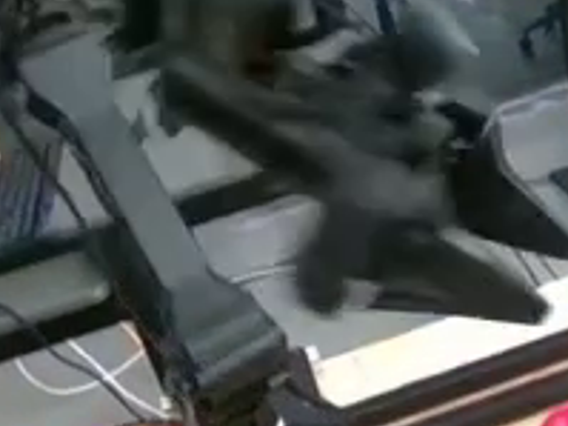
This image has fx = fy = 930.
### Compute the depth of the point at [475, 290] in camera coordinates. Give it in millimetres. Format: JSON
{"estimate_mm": 387}

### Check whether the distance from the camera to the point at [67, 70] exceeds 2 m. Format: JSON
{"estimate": false}

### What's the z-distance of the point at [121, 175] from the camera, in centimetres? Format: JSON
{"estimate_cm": 66.6}

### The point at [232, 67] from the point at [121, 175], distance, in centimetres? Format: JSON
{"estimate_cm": 25.9}

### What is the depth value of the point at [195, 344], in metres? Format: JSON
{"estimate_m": 0.649}

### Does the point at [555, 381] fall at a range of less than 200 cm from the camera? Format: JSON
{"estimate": true}

